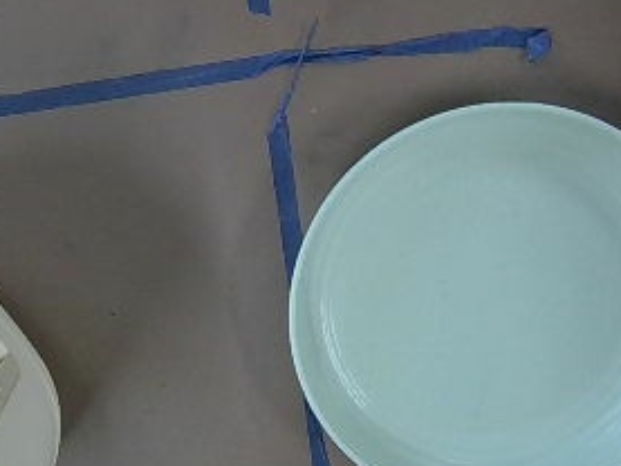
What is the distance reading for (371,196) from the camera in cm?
48.3

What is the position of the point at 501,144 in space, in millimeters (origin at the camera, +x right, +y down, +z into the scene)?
(88, -41, 484)

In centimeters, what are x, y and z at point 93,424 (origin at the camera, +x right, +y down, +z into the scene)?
(-10.8, 9.5, 51.5)

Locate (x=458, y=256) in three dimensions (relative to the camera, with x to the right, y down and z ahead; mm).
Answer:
(70, 11, 499)

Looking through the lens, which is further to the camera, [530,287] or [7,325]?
[530,287]

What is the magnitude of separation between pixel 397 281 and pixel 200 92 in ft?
0.424

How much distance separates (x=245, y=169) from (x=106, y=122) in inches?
2.73

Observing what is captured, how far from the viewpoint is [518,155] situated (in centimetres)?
48.7

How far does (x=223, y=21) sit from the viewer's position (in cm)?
47.5

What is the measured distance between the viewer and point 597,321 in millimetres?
511

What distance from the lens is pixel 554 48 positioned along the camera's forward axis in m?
0.489

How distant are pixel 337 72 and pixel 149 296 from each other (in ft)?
0.463

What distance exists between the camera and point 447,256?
498 mm

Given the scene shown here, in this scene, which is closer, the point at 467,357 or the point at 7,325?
the point at 7,325

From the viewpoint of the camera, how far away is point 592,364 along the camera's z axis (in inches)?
20.29

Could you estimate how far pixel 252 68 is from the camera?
0.481 m

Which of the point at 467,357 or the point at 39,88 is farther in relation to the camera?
the point at 467,357

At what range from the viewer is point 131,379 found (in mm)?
511

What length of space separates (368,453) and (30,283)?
0.598 ft

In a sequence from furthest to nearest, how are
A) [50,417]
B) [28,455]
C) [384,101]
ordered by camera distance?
1. [384,101]
2. [50,417]
3. [28,455]

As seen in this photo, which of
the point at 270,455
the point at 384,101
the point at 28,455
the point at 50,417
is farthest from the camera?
the point at 270,455

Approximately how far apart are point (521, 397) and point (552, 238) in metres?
0.081

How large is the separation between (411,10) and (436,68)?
0.030m
